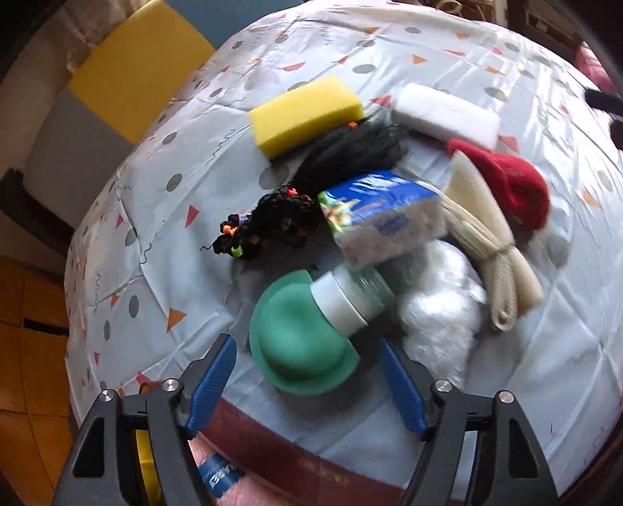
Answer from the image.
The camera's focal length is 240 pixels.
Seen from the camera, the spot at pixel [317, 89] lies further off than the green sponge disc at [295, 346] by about 6.4 cm.
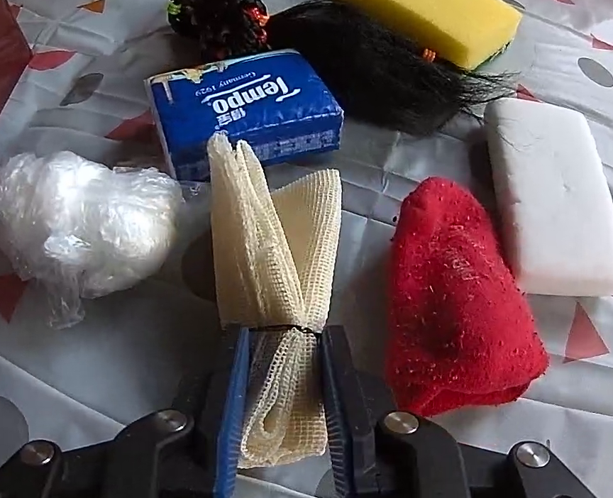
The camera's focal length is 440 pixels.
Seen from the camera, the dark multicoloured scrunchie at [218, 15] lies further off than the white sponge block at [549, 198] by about 3.3 cm.
